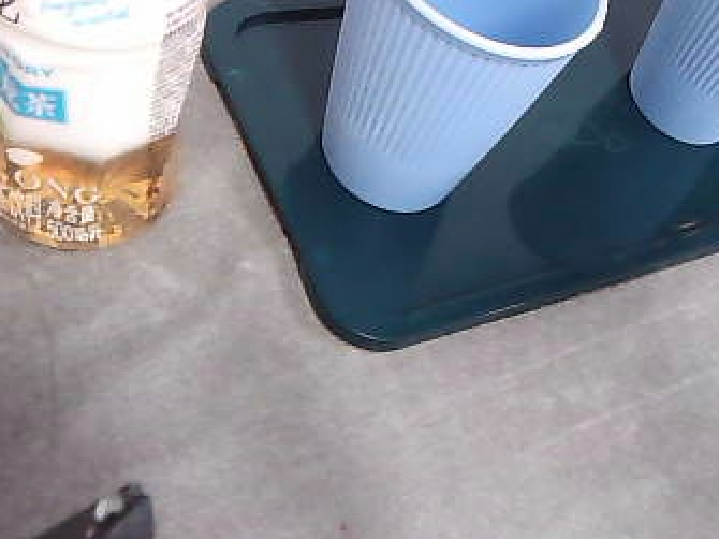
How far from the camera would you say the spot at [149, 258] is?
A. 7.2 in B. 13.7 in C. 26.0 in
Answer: B.
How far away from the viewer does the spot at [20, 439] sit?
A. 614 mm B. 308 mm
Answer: B.
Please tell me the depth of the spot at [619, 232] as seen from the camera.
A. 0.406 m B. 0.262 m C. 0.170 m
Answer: A.
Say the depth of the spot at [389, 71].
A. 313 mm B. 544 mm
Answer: A.
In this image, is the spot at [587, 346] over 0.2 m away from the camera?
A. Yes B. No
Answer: A.
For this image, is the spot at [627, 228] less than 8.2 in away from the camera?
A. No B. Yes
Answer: A.
